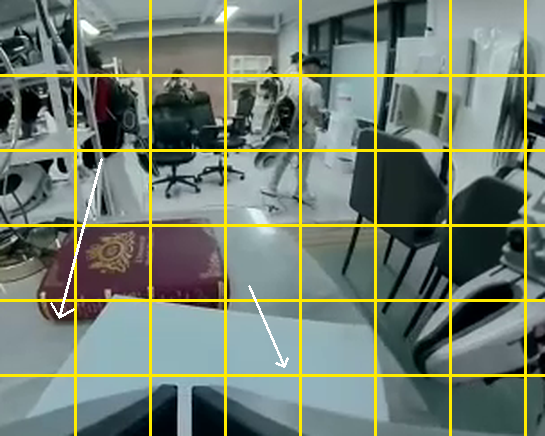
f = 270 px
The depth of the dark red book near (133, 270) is 278mm.
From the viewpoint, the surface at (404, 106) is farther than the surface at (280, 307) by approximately 2365mm.
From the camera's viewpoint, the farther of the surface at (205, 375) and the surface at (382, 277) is the surface at (382, 277).
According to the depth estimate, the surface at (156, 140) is 3179mm from the camera.
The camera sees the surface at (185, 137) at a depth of 3308mm.
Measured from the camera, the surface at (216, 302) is 292mm away.
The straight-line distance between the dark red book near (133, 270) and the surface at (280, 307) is 184mm.
